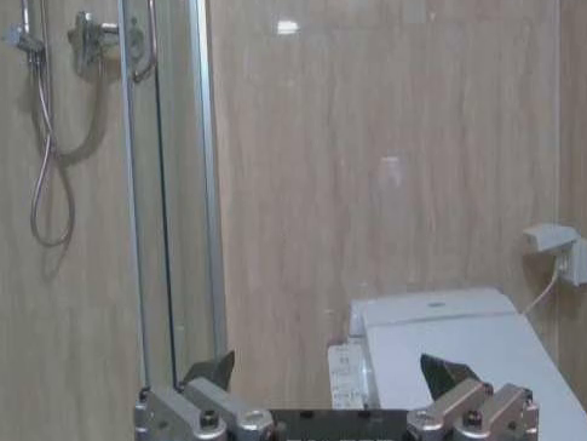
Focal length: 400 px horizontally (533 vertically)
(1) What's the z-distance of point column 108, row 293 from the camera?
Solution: about 1113 mm
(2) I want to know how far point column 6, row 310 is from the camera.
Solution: about 1112 mm
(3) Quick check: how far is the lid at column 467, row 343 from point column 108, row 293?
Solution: about 931 mm
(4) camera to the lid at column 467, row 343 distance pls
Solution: about 797 mm
